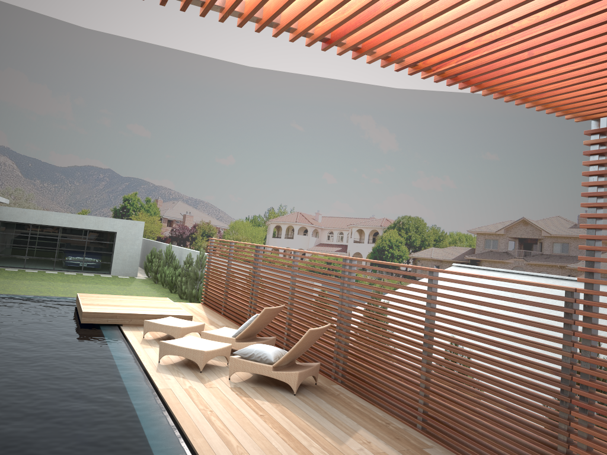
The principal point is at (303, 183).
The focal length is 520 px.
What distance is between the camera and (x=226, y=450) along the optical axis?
15.1ft

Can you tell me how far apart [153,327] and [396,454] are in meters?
5.15

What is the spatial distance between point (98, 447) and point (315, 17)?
3909 millimetres

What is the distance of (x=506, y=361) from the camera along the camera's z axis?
10463 mm

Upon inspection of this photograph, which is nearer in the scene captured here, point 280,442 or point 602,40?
point 602,40

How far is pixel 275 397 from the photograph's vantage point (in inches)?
247

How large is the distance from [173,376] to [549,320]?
29.0 feet

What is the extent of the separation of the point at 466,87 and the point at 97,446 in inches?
163

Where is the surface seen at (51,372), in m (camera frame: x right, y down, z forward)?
(-3.05, 2.29, 6.34)

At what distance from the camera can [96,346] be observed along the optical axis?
7938mm

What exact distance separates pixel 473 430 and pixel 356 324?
2.25 m

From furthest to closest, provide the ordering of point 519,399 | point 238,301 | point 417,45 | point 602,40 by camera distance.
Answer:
point 238,301, point 519,399, point 417,45, point 602,40

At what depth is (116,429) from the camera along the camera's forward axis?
4.82 metres

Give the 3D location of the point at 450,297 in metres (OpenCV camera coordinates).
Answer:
(1.53, 1.19, 5.45)

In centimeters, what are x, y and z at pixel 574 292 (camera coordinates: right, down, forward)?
(219, 88, 423)

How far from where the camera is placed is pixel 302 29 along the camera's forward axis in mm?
3025

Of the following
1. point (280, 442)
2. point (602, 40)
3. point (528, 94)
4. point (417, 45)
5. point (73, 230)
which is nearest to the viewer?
point (602, 40)

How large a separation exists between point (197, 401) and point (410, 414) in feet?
7.80

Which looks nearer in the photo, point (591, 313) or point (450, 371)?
point (591, 313)

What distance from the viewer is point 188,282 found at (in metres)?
17.6

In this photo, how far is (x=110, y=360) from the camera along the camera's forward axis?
23.6 ft

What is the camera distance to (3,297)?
11.6 metres

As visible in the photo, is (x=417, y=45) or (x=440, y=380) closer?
(x=417, y=45)
